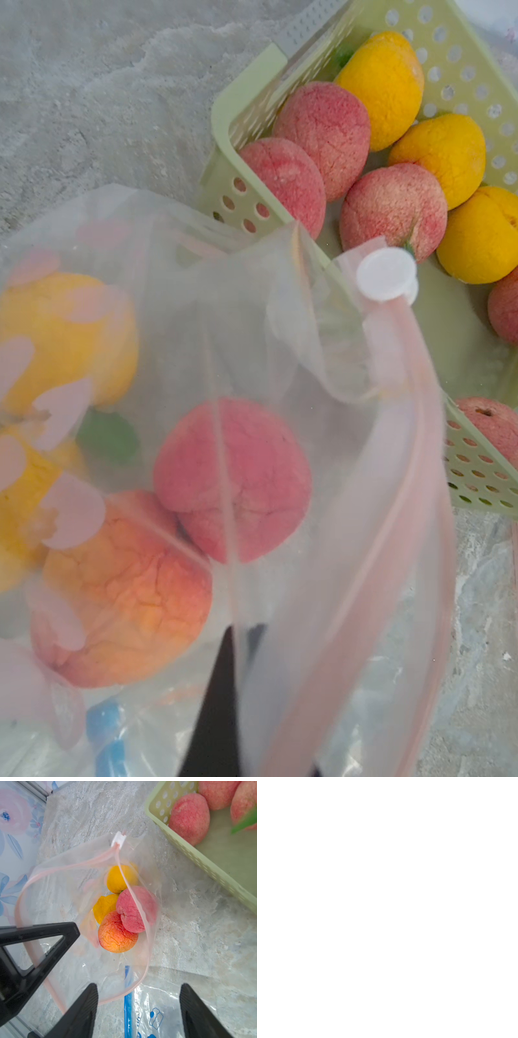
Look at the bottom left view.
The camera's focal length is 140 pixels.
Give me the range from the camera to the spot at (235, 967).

around 19.7 cm

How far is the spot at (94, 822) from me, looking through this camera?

around 40.2 cm

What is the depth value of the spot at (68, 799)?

around 48.5 cm

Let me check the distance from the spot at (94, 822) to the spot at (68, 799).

around 17.0 cm

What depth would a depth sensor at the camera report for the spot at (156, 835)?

around 29.5 cm

